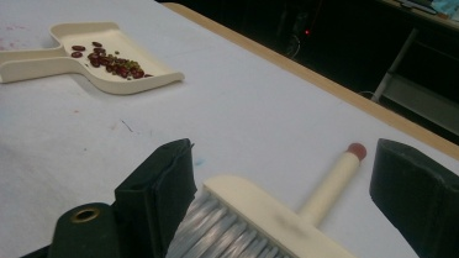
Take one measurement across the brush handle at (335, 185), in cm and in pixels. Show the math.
Real size ≈ 2.1 cm
Endpoints: (324, 176), (342, 190)
Size in the image = √((342 - 324)² + (190 - 176)²) = 23 px
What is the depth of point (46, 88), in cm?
28.6
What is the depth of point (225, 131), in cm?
30.2
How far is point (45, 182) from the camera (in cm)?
20.5
